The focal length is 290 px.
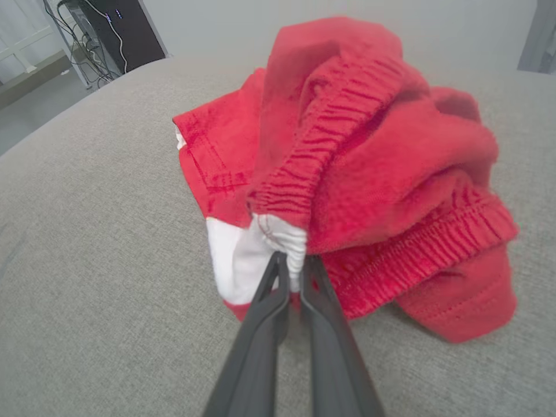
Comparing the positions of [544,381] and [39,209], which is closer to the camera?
[544,381]

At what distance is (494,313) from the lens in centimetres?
10.1

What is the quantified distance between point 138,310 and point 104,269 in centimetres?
5.1

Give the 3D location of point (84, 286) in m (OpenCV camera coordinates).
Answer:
(-0.131, 0.053, 0.194)

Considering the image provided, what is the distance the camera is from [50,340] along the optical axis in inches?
6.93

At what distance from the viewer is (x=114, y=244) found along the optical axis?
209 mm

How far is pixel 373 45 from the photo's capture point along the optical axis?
9.8 cm

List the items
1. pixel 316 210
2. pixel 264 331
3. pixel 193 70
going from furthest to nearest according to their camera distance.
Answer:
pixel 193 70 → pixel 316 210 → pixel 264 331

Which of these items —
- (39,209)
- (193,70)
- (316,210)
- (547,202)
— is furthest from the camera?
(193,70)

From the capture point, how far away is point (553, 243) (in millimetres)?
128

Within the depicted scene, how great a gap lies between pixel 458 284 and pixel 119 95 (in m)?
0.49

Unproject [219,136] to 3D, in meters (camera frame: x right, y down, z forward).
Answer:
(-0.049, -0.059, 0.247)

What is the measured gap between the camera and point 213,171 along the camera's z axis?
0.725ft

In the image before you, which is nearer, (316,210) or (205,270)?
(316,210)

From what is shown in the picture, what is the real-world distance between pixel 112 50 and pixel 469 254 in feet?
5.62

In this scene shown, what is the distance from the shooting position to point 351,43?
0.10 meters

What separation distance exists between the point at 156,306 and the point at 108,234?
0.09m

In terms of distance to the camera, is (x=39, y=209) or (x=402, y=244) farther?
(x=39, y=209)

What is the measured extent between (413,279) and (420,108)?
58mm

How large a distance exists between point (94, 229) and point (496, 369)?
0.27 metres

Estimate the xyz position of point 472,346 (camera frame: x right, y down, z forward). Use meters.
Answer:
(0.080, 0.056, 0.108)

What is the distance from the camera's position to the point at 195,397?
0.422 feet

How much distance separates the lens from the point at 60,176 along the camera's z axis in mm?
302
